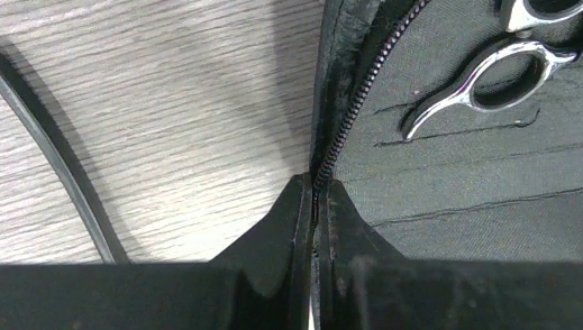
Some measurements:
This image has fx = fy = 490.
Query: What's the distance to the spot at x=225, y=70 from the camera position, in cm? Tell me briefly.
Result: From the lens, the spot at x=225, y=70 is about 13.4 cm away.
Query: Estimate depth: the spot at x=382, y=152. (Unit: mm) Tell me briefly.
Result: Looking through the camera, the spot at x=382, y=152 is about 150 mm away.
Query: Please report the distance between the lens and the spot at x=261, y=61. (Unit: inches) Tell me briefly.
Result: The camera is separated from the spot at x=261, y=61 by 5.3 in.
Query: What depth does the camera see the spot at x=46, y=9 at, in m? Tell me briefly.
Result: The camera is separated from the spot at x=46, y=9 by 0.115 m.
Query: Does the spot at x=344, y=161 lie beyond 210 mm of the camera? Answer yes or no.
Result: No.
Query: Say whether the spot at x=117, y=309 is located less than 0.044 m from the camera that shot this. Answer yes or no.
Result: Yes.
